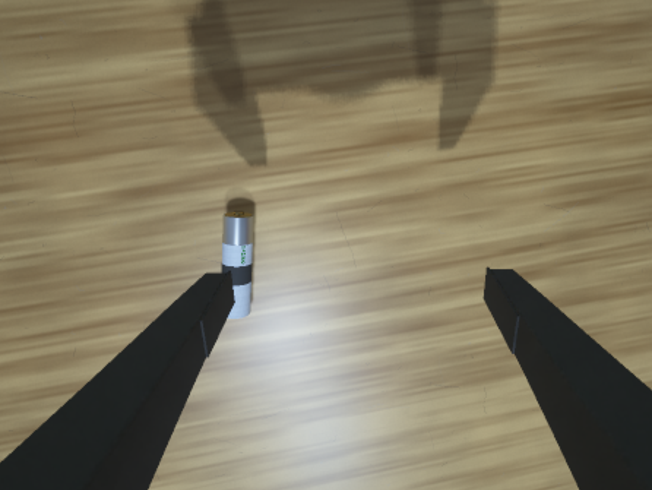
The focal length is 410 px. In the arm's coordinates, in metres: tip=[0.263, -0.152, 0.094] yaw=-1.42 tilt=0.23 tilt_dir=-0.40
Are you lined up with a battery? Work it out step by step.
Battery: at (239, 258)
Spot straight below the gripper: (338, 230)
Gap right in the image ≈ -0.049 m
Gap up in the image ≈ -0.008 m
Image right, in the arm's axes = (cos(yaw), sin(yaw)) = (cos(-1.42), sin(-1.42)) = (0.150, -0.989)
Image up, in the arm's axes = (-sin(yaw), cos(yaw)) = (0.989, 0.150)
Move = gap right * image right + gap up * image up = -0.049 * (0.150, -0.989) + (-0.008) * (0.989, 0.150) = (-0.015, 0.047) m
New position = tip + move = (0.263, -0.152) + (-0.015, 0.047) = (0.248, -0.105) m
Length of the move = sqrt((-0.015)^2 + 0.047^2) = 0.049 m
Lined up (within 0.02 m)? 0.049 >= 0.02, so no
